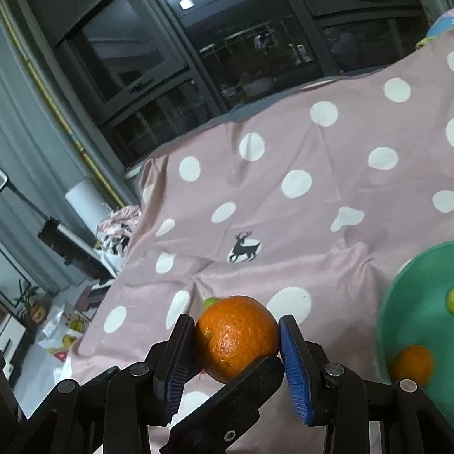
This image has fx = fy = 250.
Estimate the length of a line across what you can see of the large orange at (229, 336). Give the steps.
True span ~ 3.9 cm
Endpoints: (197, 355), (271, 313)
Apparent span = sqrt((271 - 197)**2 + (355 - 313)**2) = 85 px
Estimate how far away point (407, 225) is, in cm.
32.6
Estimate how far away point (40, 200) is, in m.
1.303
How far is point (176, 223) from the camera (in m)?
0.715
